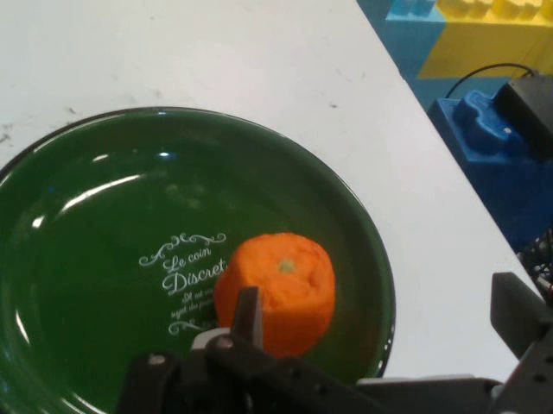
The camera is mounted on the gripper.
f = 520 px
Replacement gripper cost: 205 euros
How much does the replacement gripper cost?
205 euros
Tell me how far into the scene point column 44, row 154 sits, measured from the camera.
Roughly 11.4 in from the viewpoint.
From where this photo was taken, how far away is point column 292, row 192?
Depth: 13.4 in.
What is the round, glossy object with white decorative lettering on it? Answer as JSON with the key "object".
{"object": "plate"}
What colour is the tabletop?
White
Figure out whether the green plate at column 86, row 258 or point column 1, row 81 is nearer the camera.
The green plate at column 86, row 258 is nearer the lens.
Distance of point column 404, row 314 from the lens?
Close to 12.8 in.
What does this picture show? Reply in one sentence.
A toy-like orange fruit sits in a dark green plate with white lettering on a white table, with black gripper parts in the foreground and blue and yellow blocks in the background.
